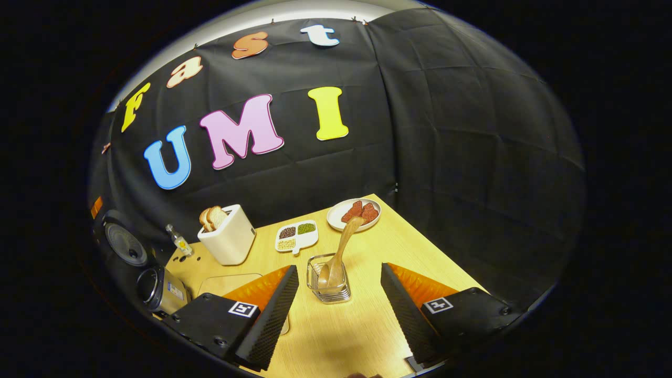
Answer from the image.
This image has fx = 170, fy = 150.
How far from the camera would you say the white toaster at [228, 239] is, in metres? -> 0.444 metres
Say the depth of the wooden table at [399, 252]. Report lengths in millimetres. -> 409 millimetres
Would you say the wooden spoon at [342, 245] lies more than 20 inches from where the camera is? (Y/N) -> N
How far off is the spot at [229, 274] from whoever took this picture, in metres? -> 0.425 metres
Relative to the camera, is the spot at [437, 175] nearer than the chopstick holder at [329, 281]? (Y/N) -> N
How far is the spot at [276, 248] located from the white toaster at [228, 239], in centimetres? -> 17.0 centimetres
